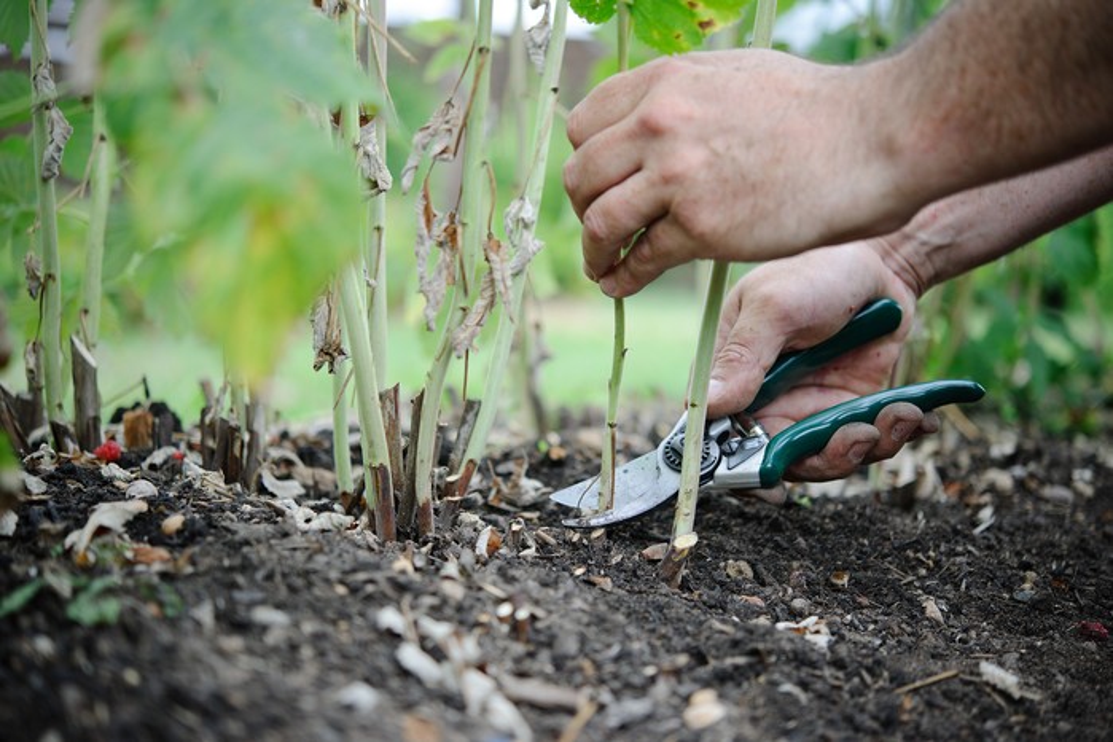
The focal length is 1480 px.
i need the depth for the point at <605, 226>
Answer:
56.7 cm.
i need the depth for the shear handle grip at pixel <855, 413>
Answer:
66.8 cm.
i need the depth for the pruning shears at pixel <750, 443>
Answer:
66.7 cm.
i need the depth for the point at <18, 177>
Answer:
71.7 cm.
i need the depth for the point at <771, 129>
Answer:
53.4 cm.
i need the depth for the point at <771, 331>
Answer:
69.5 cm.
